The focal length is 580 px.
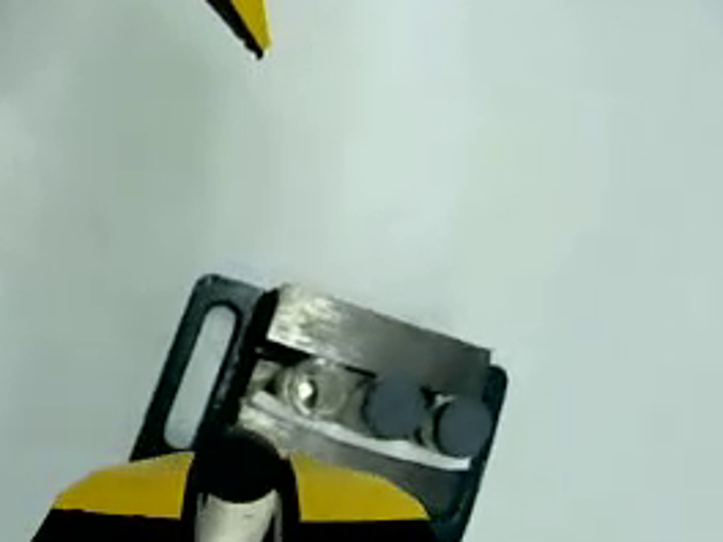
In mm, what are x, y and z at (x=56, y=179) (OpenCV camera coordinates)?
(-125, -36, 214)

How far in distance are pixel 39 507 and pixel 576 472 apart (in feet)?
0.76

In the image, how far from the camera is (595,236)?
282mm

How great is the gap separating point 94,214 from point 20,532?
0.14m

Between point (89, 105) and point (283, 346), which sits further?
point (89, 105)

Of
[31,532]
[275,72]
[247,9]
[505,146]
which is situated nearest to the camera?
[247,9]

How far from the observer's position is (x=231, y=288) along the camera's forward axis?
22.0 cm

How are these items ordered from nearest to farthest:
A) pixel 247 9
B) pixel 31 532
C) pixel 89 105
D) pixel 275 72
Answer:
1. pixel 247 9
2. pixel 31 532
3. pixel 89 105
4. pixel 275 72

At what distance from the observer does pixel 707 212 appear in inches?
12.33

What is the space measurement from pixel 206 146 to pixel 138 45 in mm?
62

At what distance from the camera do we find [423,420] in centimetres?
18.2

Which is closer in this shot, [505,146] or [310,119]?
[310,119]

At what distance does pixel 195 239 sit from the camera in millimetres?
226

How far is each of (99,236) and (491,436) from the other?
0.598 feet

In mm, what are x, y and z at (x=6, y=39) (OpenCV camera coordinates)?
(-164, -107, 219)

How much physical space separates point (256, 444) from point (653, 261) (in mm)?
249

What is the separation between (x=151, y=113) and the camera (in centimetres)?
23.2

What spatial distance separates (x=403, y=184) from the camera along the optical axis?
0.26m

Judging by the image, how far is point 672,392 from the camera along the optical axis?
278 mm

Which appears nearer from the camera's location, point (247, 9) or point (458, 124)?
point (247, 9)

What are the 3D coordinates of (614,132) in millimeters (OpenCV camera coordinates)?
(147, -71, 302)

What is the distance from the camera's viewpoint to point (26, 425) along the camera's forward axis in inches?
7.55

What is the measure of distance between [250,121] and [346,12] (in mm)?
82
